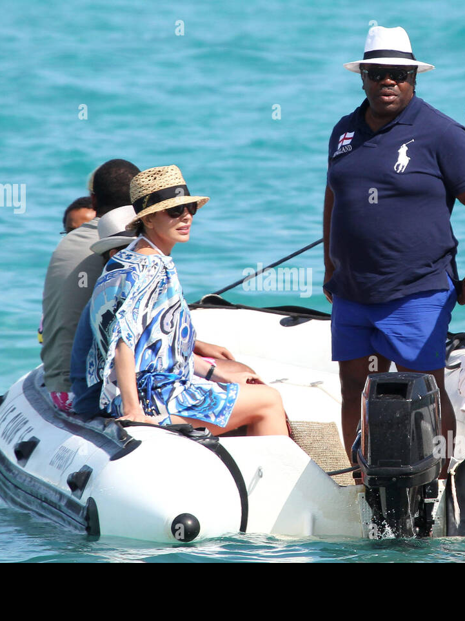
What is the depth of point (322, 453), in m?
9.77
